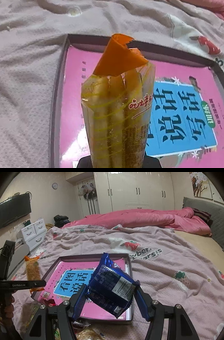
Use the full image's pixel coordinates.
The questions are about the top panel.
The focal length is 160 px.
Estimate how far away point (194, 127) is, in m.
0.217
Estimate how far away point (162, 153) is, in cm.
18.4
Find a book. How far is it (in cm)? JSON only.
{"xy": [181, 122], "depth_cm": 21.5}
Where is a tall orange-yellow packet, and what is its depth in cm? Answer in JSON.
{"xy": [117, 127], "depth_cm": 6.0}
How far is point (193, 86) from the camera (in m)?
0.266
